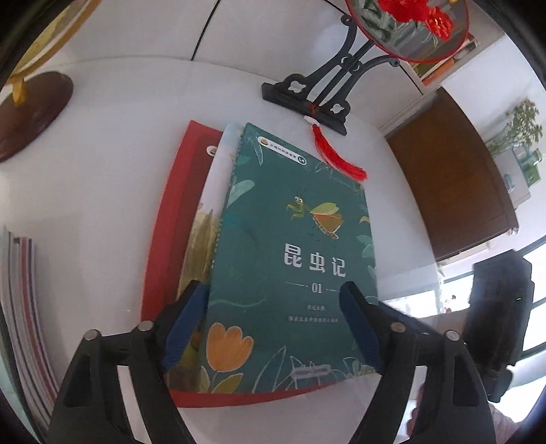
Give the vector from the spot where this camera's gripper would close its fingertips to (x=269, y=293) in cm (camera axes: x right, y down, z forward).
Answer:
(0.0, 0.9, 0.6)

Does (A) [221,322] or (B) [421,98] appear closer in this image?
(A) [221,322]

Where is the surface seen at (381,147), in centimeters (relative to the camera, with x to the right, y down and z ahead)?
(25.5, -18.5, 41.2)

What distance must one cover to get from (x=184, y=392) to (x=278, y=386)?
0.206 ft

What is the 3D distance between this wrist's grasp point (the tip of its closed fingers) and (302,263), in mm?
40

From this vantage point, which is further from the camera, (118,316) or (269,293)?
(269,293)

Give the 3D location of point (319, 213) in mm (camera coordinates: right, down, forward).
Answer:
(45, -13, 191)

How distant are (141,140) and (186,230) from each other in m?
0.094

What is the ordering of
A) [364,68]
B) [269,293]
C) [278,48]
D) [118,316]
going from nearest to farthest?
[118,316], [269,293], [364,68], [278,48]

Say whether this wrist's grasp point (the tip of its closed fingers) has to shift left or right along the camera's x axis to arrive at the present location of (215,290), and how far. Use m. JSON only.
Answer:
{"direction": "left", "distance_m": 0.033}

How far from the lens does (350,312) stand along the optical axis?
3.64 inches

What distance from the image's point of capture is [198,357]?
0.330 ft

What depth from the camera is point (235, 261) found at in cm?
13.3

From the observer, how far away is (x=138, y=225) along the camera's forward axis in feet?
0.402

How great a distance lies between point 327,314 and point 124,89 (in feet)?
0.984

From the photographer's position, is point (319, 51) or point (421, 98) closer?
point (319, 51)

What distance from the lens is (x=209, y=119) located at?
0.189 metres

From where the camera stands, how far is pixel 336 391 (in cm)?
14.4

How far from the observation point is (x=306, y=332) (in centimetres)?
13.9

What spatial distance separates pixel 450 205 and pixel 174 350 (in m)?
0.538

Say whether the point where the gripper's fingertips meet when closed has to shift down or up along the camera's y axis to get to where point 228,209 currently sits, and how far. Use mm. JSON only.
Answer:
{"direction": "up", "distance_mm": 47}

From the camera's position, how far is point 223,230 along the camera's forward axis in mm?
136

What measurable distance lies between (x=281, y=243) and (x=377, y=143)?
409 millimetres

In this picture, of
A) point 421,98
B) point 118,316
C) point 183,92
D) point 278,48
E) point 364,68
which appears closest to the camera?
point 118,316

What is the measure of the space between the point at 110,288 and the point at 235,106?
0.224 meters

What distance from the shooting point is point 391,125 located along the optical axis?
449 millimetres

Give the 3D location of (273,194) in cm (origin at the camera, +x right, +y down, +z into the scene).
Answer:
(0.2, -2.7, 17.0)
